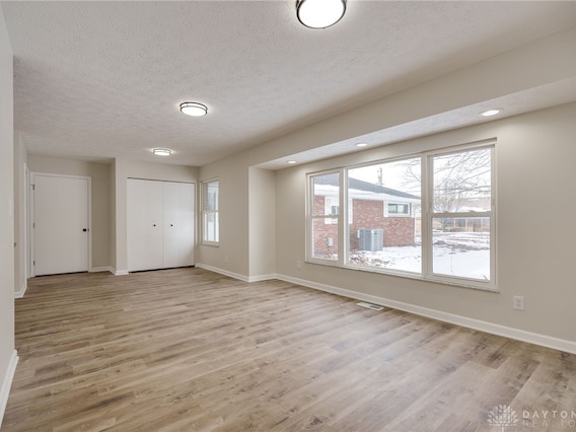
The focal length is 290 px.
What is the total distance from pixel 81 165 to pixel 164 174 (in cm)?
174

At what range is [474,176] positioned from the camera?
10.9 feet

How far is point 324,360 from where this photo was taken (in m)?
2.45

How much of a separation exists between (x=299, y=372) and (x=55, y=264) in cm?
623

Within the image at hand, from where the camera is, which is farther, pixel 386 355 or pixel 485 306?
pixel 485 306

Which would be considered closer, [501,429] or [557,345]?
[501,429]

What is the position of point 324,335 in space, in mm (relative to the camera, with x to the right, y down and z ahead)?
(359, 1204, 2985)

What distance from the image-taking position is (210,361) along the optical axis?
94.7 inches

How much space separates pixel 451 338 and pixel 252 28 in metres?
3.24

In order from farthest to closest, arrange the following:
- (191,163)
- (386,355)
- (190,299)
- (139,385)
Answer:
(191,163), (190,299), (386,355), (139,385)

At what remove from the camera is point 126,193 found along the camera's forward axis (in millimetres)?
6134

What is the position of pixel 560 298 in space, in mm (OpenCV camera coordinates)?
(2420, 736, 2722)

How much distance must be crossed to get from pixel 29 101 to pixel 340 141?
11.7 feet

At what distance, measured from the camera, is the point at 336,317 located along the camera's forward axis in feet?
11.5

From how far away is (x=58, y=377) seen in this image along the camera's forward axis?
2.08 meters

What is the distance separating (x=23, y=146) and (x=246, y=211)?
12.7 ft

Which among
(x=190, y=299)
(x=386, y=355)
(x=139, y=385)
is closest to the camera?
(x=139, y=385)

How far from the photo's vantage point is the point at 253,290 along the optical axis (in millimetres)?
4816

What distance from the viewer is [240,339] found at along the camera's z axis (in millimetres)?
2858

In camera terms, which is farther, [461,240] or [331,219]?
[331,219]

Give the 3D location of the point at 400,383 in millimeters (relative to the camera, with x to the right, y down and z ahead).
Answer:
(798, 1200, 2136)

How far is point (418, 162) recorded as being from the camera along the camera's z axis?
379 centimetres

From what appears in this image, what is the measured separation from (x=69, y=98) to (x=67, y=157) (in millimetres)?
3601
